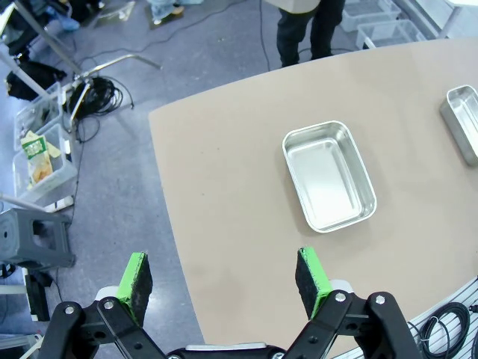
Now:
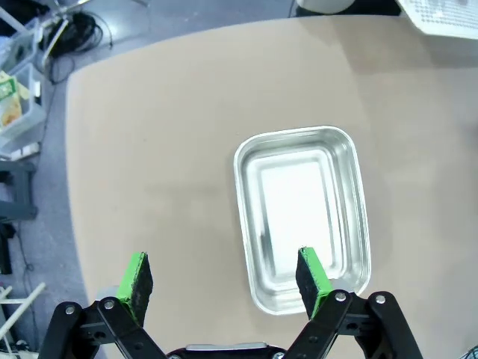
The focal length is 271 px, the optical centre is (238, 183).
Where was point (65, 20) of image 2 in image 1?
[87, 84]
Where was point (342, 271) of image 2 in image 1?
[359, 211]
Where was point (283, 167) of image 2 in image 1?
[308, 153]
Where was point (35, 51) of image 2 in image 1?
[61, 113]
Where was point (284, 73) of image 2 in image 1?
[298, 99]
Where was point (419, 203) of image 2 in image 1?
[399, 163]
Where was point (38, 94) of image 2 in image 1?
[68, 152]
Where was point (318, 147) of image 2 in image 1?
[327, 138]
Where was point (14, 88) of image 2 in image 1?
[44, 146]
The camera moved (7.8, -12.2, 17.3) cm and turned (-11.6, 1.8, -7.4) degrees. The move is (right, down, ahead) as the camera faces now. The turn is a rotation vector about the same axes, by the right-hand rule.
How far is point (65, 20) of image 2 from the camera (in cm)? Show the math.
Same point in image 1: (87, 84)
Lens distortion: too large to triangulate
Depth by eye ≈ 119.4 cm
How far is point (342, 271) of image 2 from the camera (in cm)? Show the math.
Same point in image 1: (359, 211)
Lens distortion: too large to triangulate
Depth by eye ≈ 30.2 cm
